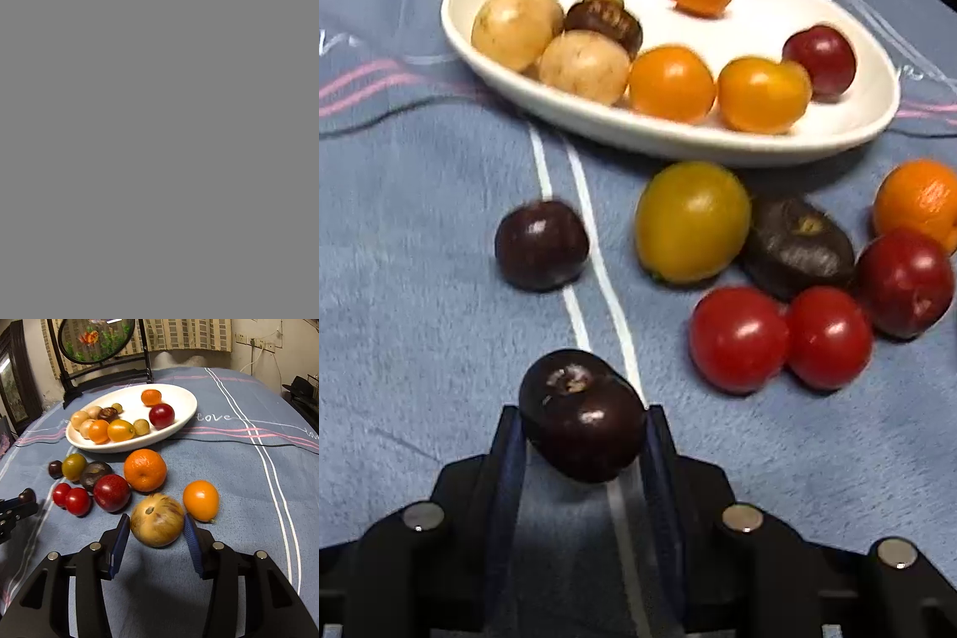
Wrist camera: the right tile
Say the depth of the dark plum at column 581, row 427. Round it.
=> Approximately 11 cm.
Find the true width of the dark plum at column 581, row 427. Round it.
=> Probably around 3 cm.
